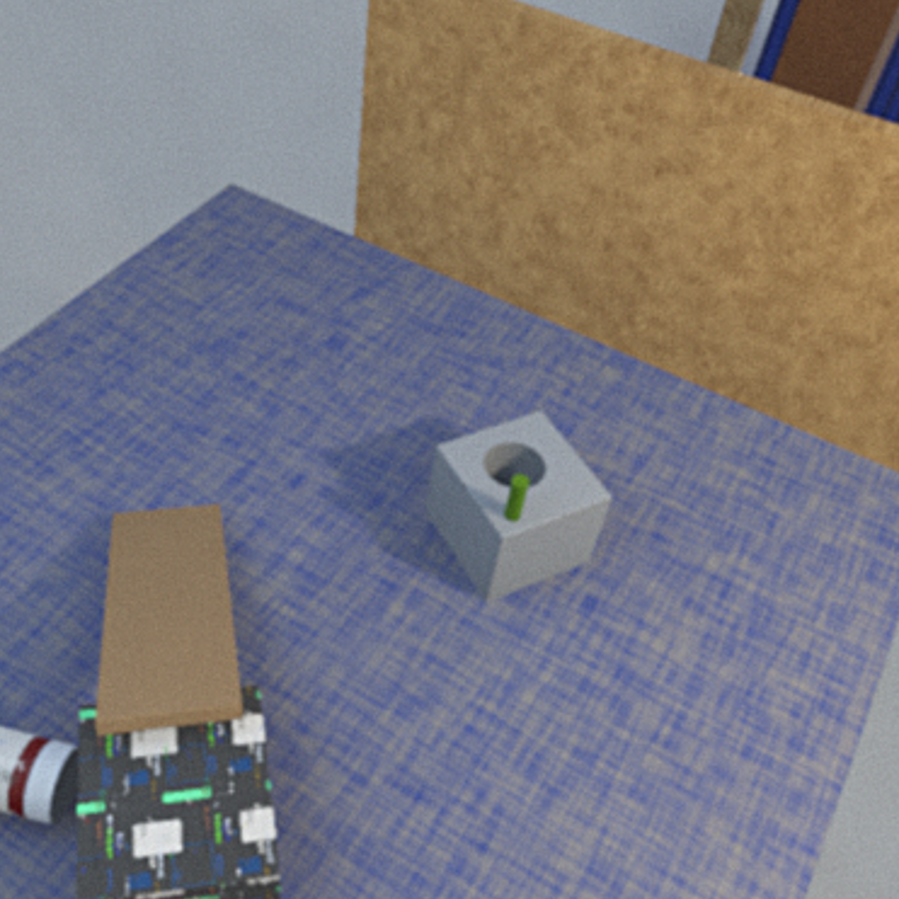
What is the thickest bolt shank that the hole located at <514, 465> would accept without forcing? 1.7in
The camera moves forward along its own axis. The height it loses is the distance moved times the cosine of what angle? 43°
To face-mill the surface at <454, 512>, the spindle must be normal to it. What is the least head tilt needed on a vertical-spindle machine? 90°
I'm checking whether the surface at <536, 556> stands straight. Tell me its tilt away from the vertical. 0°
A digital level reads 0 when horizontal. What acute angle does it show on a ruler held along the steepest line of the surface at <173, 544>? 22°
